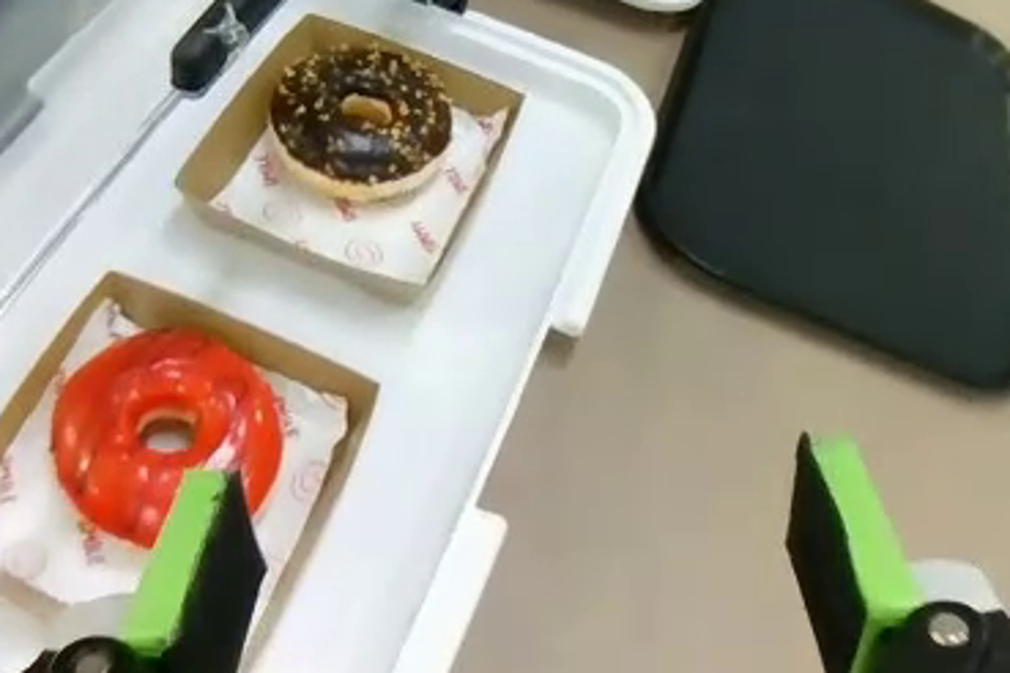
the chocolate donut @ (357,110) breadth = 91 millimetres.
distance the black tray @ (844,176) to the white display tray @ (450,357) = 283 millimetres.
